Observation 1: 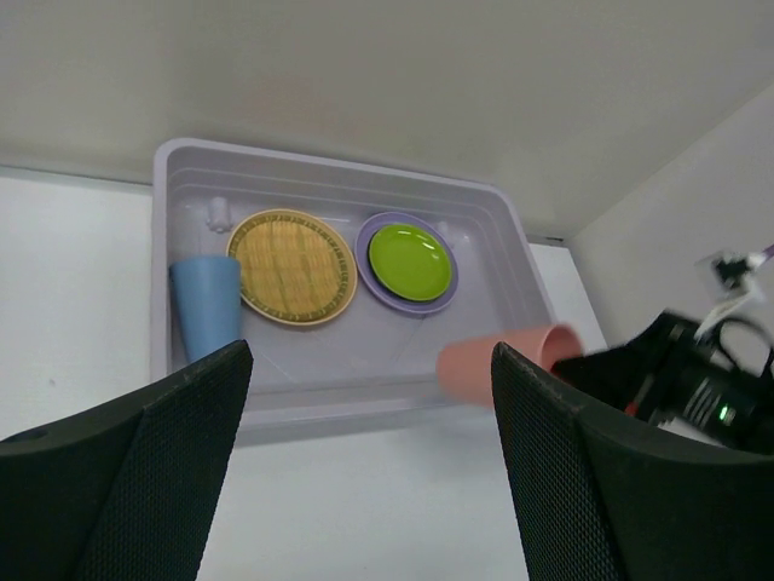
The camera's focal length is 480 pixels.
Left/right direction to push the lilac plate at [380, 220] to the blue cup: left.
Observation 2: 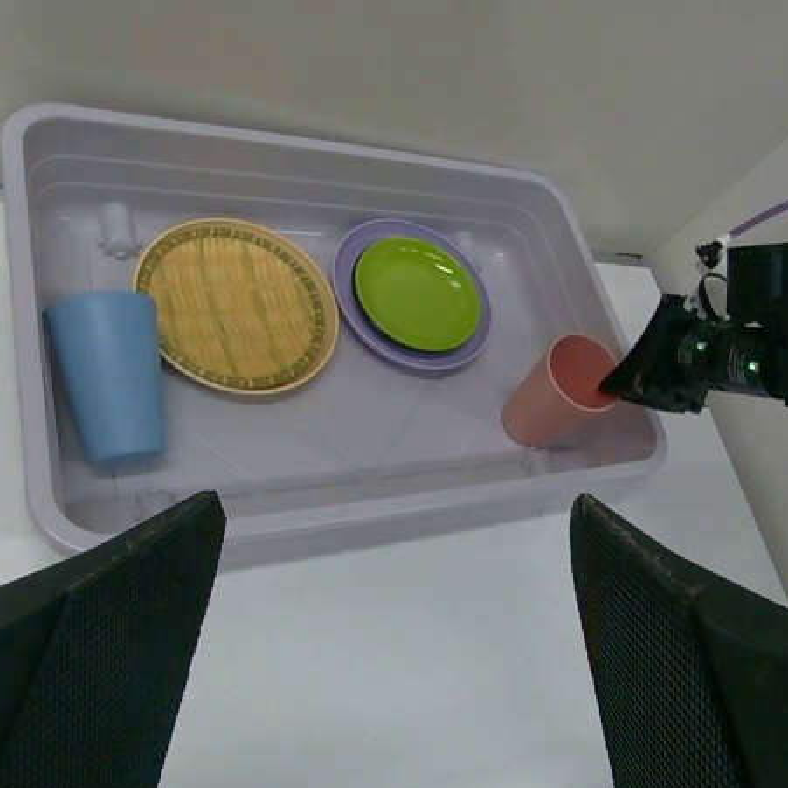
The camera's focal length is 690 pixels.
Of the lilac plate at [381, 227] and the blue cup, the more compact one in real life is the blue cup.
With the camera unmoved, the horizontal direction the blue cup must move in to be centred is right.
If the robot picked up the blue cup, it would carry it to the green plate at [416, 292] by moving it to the right in the frame.
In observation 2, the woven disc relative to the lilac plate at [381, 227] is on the left.
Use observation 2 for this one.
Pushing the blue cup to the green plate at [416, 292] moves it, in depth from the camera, farther
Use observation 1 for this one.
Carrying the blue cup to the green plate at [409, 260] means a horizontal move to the right in the frame.
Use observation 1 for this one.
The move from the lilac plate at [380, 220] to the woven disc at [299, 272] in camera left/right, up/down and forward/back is 12 centimetres left, 10 centimetres down and 11 centimetres back.
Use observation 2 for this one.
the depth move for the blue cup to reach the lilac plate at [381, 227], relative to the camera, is farther
